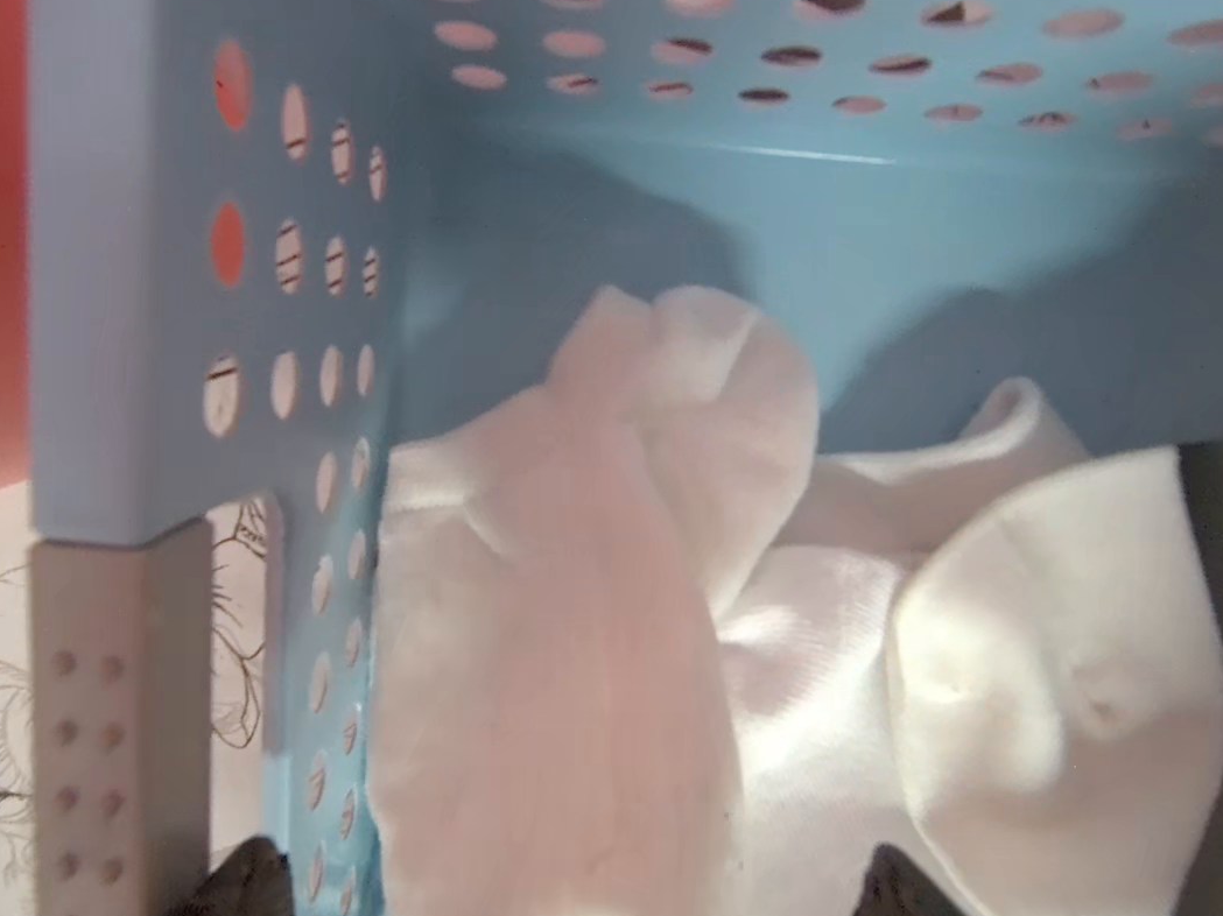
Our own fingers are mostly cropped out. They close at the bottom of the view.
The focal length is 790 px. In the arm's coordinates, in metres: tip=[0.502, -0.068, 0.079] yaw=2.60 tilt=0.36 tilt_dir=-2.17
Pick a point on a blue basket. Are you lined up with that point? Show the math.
Blue basket: pixel (99, 182)
Spot straight below the gripper: (574, 888)
Gap right in the picture ≈ -0.040 m
Gap up in the picture ≈ 0.074 m
Picture right, in the arm's axes = (cos(yaw), sin(yaw)) = (cos(2.60), sin(2.60)) = (-0.857, 0.516)
Picture up, in the arm's axes = (-sin(yaw), cos(yaw)) = (-0.516, -0.857)
Move = gap right × picture right + gap up × picture up = -0.040 × (-0.857, 0.516) + 0.074 × (-0.516, -0.857) = (-0.004, -0.084) m
New position = tip + move = (0.502, -0.068) + (-0.004, -0.084) = (0.498, -0.152) m
Distance to move = √((-0.004)² + (-0.084)²) = 0.084 m
Lined up (within 0.02 m)? 0.084 ≥ 0.02, so no
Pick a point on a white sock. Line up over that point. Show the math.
White sock: pixel (559, 607)
Spot straight below the gripper: (574, 888)
Gap right in the picture ≈ -0.002 m
Gap up in the picture ≈ 0.027 m
Picture right, in the arm's axes = (cos(yaw), sin(yaw)) = (cos(2.60), sin(2.60)) = (-0.857, 0.516)
Picture up, in the arm's axes = (-sin(yaw), cos(yaw)) = (-0.516, -0.857)
Move = gap right × picture right + gap up × picture up = -0.002 × (-0.857, 0.516) + 0.027 × (-0.516, -0.857) = (-0.012, -0.024) m
New position = tip + move = (0.502, -0.068) + (-0.012, -0.024) = (0.490, -0.092) m
Distance to move = √((-0.012)² + (-0.024)²) = 0.027 m
Lined up before moving (within 0.02 m)? 0.027 ≥ 0.02, so no
